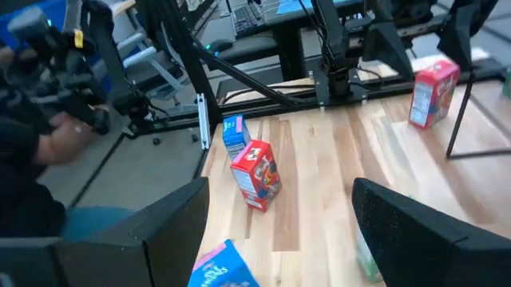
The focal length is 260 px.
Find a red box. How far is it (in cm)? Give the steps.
Location: (437, 78)
Endpoints: (421, 127), (442, 60)
Size in pixels = √((442 − 421)² + (127 − 60)²) = 70 px
Actual size ≈ 13.8 cm
Depth = focal length × actual size ÷ size in pixels = 260 × 13.8 ÷ 70 = 51.3 cm
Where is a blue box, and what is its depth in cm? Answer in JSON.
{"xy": [220, 269], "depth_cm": 31.0}
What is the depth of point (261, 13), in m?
1.211
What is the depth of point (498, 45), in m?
2.277
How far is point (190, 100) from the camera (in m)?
2.497
